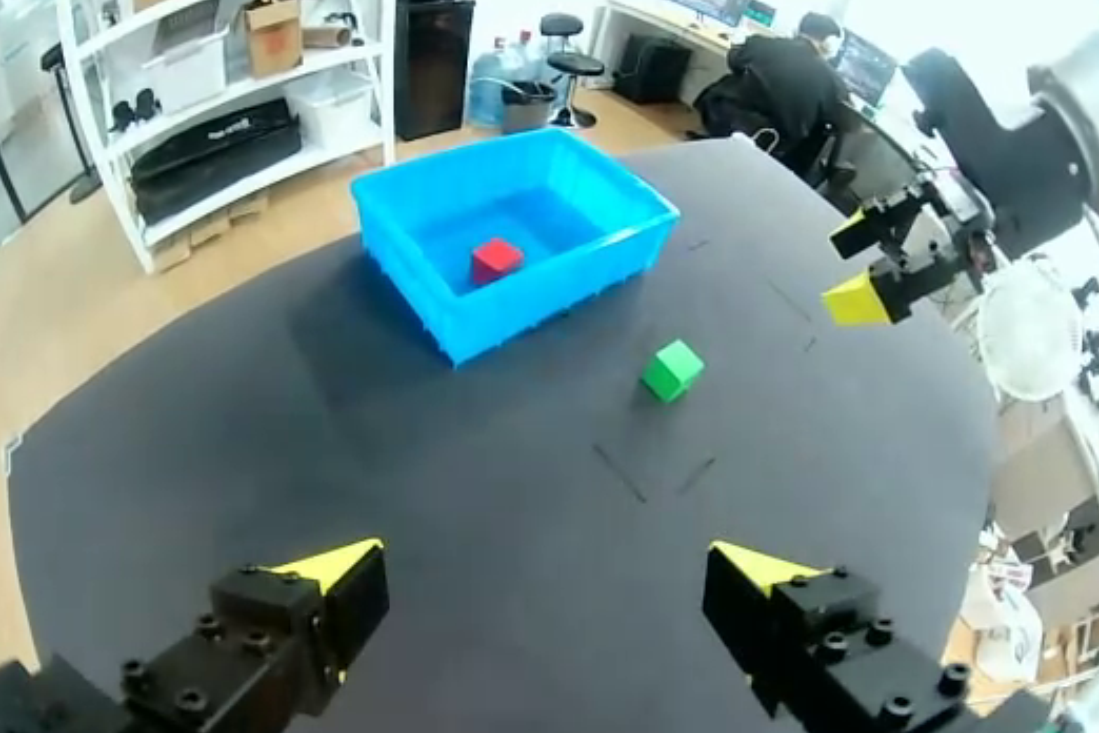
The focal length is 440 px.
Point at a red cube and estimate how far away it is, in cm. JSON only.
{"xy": [497, 255], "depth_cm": 33.1}
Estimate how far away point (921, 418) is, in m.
0.381
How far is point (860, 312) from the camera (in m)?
0.181
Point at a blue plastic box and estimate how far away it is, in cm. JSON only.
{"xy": [588, 224], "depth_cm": 42.2}
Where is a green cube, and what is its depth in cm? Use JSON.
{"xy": [672, 371], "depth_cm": 30.6}
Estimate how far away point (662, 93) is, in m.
2.385
